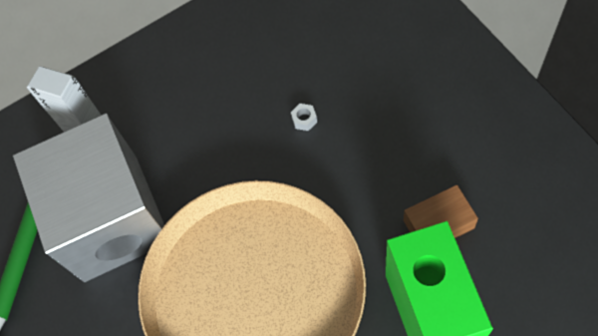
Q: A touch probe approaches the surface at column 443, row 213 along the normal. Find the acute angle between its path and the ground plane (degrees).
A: About 90 degrees
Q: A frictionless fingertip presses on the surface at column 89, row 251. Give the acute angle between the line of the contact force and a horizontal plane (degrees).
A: About 0 degrees
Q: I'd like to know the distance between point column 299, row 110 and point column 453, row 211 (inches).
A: About 5 inches
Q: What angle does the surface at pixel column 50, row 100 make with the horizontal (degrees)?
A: About 90 degrees
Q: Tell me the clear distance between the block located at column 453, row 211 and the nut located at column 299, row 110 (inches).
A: About 4 inches
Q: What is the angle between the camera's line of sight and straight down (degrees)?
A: About 26 degrees
